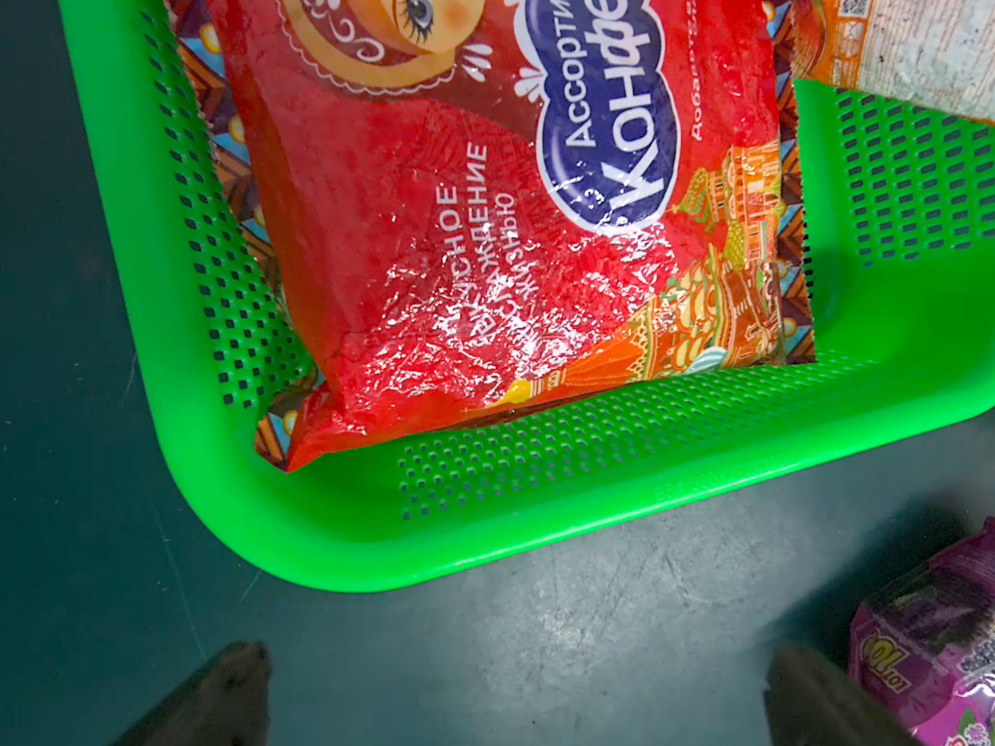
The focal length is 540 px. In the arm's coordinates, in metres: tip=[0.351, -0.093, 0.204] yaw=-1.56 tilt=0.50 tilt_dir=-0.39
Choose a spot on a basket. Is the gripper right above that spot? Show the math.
Basket: pixel (930, 194)
Going straight down, the gripper lands at: (464, 532)
Error right in the picture ~ 0.240 m
Error up in the picture ~ 0.135 m
Picture right, in the arm's axes = (cos(yaw), sin(yaw)) = (cos(-1.56), sin(-1.56)) = (0.011, -1.000)
Picture up, in the arm's axes = (-sin(yaw), cos(yaw)) = (1.000, 0.011)
Move = error right * picture right + error up * picture up = 0.240 * (0.011, -1.000) + 0.135 * (1.000, 0.011) = (0.138, -0.239) m
Target = tip + move = (0.351, -0.093) + (0.138, -0.239) = (0.489, -0.332) m
Length of the move = sqrt(0.138**2 + (-0.239)**2) = 0.276 m
Lined up (within 0.02 m)? 0.276 >= 0.02, so no
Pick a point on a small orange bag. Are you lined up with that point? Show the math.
Small orange bag: pixel (946, 14)
Going straight down, the gripper lands at: (464, 532)
Error right in the picture ~ 0.183 m
Error up in the picture ~ 0.179 m
Picture right, in the arm's axes = (cos(yaw), sin(yaw)) = (cos(-1.56), sin(-1.56)) = (0.011, -1.000)
Picture up, in the arm's axes = (-sin(yaw), cos(yaw)) = (1.000, 0.011)
Move = error right * picture right + error up * picture up = 0.183 * (0.011, -1.000) + 0.179 * (1.000, 0.011) = (0.181, -0.181) m
Target = tip + move = (0.351, -0.093) + (0.181, -0.181) = (0.532, -0.274) m
Length of the move = sqrt(0.181**2 + (-0.181)**2) = 0.256 m
Lined up (within 0.02 m)? 0.256 >= 0.02, so no
